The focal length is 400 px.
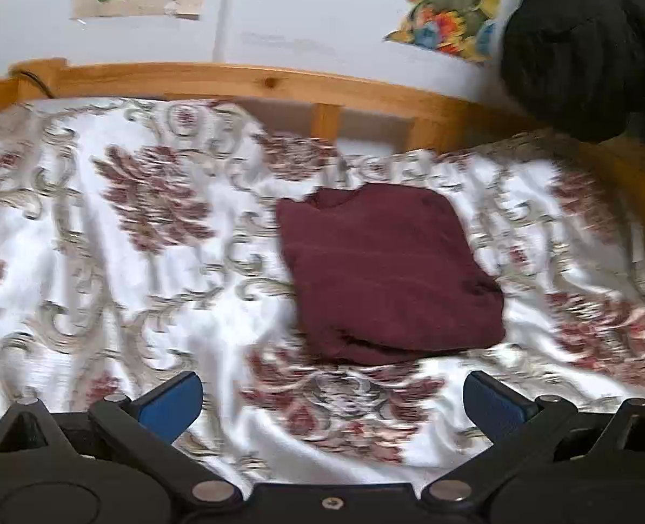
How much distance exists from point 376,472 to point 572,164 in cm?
65.7

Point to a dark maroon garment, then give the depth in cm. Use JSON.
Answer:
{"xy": [388, 272], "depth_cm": 40.3}

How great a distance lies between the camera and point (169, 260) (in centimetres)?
41.6

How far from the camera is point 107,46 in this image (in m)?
0.603

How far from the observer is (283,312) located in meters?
0.398

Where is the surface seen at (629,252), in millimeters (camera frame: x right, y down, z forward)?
(509, -21, 533)

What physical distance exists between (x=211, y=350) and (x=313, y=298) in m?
0.103

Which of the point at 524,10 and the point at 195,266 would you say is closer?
the point at 195,266

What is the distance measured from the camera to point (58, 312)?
0.932ft

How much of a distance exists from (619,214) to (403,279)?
1.696 ft

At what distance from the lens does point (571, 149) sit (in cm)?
65.4

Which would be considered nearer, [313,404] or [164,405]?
[164,405]

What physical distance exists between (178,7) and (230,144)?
305mm

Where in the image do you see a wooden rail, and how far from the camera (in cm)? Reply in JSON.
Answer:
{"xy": [231, 78], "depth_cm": 63.6}

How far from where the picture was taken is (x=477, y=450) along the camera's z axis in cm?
28.5

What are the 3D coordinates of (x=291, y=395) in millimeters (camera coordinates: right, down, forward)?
(-25, 105, 309)

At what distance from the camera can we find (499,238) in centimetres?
56.1

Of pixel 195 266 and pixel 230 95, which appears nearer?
pixel 195 266

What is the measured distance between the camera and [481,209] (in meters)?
0.597
